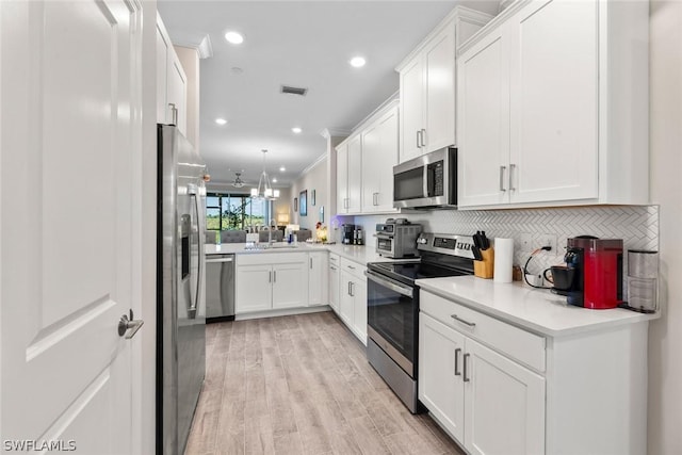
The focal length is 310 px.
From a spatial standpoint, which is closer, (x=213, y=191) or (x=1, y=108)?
(x=1, y=108)

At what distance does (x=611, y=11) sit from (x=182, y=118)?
2.59 meters

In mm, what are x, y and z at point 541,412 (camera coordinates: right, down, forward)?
(747, 690, 1140)

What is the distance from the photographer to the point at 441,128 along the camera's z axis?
2.19 meters

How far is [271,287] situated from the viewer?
12.8 feet

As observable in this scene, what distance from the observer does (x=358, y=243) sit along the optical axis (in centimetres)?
463

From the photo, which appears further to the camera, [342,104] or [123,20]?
[342,104]

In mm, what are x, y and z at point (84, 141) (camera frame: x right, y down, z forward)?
(-672, -226, 803)

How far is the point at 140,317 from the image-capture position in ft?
3.95

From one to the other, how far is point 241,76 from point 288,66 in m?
0.54

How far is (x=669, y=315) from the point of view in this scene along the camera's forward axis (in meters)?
1.25

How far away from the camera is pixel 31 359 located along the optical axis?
607 mm

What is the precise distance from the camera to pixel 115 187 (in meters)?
0.99

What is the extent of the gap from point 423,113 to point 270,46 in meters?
1.35

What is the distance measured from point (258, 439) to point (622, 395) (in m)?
1.79

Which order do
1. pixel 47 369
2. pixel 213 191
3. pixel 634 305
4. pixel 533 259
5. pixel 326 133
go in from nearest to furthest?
pixel 47 369
pixel 634 305
pixel 533 259
pixel 326 133
pixel 213 191

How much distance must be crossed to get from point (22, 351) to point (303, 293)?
11.6 feet

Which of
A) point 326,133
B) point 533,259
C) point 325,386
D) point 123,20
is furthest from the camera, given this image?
point 326,133

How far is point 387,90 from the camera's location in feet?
10.9

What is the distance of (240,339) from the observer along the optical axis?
10.7ft

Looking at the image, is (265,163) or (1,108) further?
(265,163)

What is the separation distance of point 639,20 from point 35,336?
2.29 meters

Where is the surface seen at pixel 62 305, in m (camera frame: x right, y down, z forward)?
(-0.66, 0.18, 0.72)
